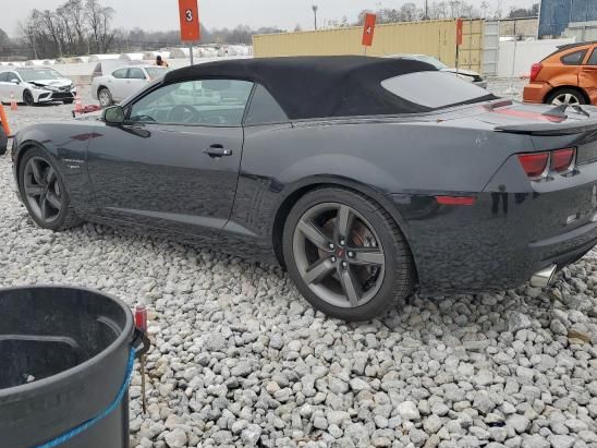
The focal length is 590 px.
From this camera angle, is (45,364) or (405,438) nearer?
(45,364)

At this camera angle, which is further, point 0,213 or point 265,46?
point 265,46

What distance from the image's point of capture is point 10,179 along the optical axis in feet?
24.2

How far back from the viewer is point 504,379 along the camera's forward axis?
2.71 m

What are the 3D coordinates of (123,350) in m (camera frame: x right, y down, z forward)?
(-0.49, 0.35, 1.65)

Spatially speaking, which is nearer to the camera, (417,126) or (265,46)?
(417,126)

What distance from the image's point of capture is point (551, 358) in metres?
2.85

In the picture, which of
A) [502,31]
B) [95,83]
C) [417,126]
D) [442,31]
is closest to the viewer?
[417,126]

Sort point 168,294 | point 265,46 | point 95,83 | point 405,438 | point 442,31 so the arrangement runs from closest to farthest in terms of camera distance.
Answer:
point 405,438 < point 168,294 < point 95,83 < point 442,31 < point 265,46

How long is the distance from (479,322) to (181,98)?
237 cm

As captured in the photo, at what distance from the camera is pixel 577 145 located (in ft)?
9.44

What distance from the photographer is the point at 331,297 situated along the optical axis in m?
3.23

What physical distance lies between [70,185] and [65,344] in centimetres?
277

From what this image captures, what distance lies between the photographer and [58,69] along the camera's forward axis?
37.9 metres

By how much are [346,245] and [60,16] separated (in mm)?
69095

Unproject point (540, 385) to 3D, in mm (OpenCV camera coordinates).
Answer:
(1088, 723, 2652)

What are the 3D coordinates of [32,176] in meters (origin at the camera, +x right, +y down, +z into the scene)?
(-2.25, -0.40, 4.94)

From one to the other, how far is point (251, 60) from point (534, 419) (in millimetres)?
2565

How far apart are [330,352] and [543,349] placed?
1.05 metres

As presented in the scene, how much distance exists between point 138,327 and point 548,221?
6.20ft

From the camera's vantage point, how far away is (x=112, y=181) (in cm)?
414

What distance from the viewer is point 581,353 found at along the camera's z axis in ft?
9.42

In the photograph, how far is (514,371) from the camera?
2762mm
